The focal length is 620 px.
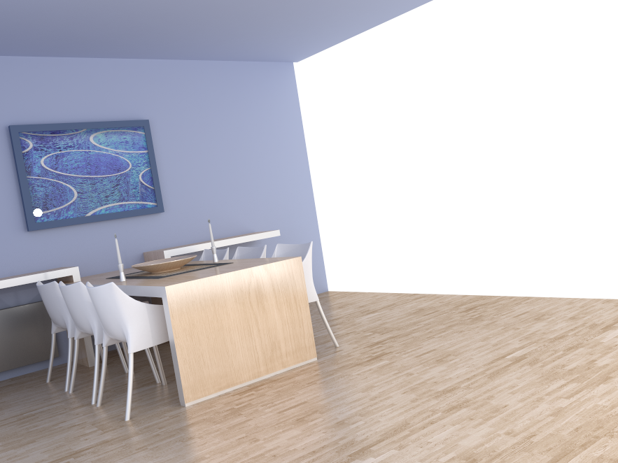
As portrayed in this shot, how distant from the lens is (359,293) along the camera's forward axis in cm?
680

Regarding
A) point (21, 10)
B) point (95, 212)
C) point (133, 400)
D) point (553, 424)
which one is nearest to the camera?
point (553, 424)

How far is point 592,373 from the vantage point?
10.2 ft

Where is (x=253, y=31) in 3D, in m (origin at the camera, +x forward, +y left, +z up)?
(5.73, 0.51, 1.83)

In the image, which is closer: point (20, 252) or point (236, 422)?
point (236, 422)

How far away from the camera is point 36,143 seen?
5.36 m

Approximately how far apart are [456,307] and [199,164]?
9.69ft

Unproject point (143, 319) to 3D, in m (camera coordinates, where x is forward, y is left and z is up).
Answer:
(3.65, 0.97, -0.52)

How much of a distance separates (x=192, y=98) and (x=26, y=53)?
161cm

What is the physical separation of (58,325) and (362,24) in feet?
12.8

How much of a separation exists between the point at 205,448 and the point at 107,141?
3652 millimetres

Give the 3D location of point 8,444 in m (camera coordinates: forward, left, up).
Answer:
(3.43, 1.67, -1.18)

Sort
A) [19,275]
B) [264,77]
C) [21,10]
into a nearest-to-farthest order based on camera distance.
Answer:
[21,10] → [19,275] → [264,77]

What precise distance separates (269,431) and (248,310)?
1.04 metres

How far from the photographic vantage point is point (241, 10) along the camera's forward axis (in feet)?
16.7

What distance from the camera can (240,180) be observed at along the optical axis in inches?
263

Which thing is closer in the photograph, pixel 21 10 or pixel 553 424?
pixel 553 424

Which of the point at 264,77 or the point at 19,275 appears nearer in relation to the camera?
the point at 19,275

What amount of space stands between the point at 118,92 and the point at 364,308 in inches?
122

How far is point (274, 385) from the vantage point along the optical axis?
377 centimetres

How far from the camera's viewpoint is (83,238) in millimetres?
5621

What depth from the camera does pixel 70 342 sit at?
14.7 ft

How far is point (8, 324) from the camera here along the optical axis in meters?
5.12
